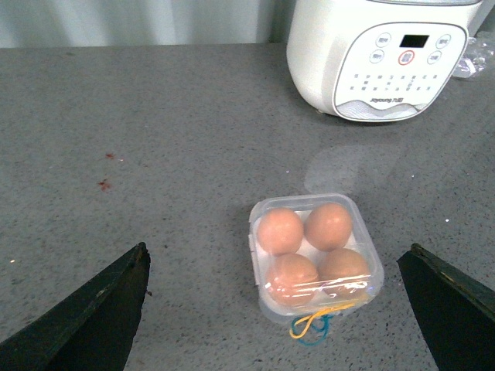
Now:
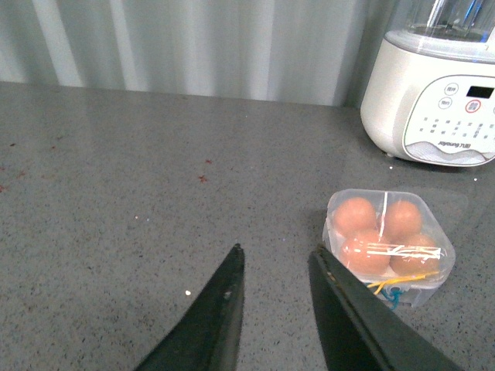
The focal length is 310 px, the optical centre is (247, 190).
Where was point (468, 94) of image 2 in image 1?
[401, 45]
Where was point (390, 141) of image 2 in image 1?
[320, 100]
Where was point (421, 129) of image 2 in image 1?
[351, 87]
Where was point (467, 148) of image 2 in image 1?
[400, 102]
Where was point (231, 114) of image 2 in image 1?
[134, 73]
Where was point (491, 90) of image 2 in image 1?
[426, 37]
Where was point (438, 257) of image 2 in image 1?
[366, 286]
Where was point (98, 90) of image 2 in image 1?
out of view
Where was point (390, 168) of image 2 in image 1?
[322, 129]
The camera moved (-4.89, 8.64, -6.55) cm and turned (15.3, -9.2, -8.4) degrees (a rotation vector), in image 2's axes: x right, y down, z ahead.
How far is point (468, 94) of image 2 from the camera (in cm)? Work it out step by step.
In image 1: (401, 45)
Lens distortion: small
Corrected for the turn = (401, 45) rotated by (-15.3, 9.2, 8.4) degrees = (468, 155)
Parallax in y = 155 − 94 = 61 px
Pixels from centre = 155 − 190 = -35 px
Depth = (focal length × move down − pixels from centre × move ahead) / parallax = (310 × 8.64 − (-35) × (-6.55)) / 61 = (2678.4 − 229.25) / 61 = 2449.15 / 61 = 40.1 cm
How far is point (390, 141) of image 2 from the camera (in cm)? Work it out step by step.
In image 1: (320, 100)
Lens distortion: small
Corrected for the turn = (320, 100) rotated by (-15.3, 9.2, 8.4) degrees = (378, 198)
Parallax in y = 198 − 141 = 57 px
Pixels from centre = 198 − 190 = 8 px
Depth = (focal length × move down − pixels from centre × move ahead) / parallax = (310 × 8.64 − 8 × (-6.55)) / 57 = (2678.4 − (-52.4)) / 57 = 2730.8 / 57 = 47.9 cm
